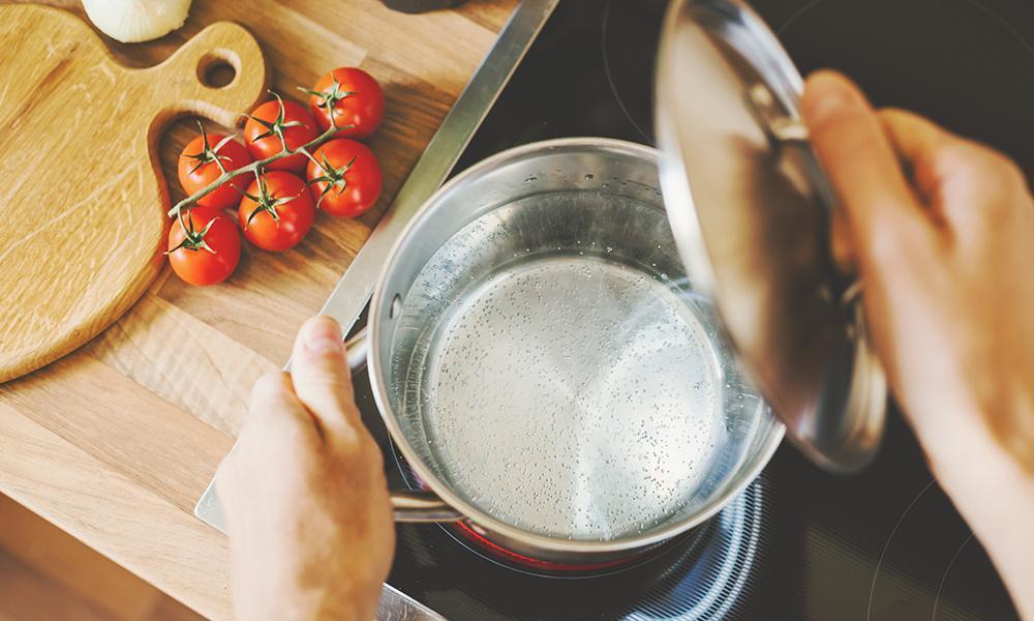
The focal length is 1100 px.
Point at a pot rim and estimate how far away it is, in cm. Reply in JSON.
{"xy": [445, 488], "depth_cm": 46.3}
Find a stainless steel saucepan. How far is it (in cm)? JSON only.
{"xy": [557, 359], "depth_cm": 60.6}
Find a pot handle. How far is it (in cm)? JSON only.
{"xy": [402, 498], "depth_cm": 47.5}
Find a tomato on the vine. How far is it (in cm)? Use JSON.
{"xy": [212, 167], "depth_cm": 57.8}
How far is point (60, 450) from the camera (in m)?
0.566
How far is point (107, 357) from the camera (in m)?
0.578
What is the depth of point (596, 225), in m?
0.611
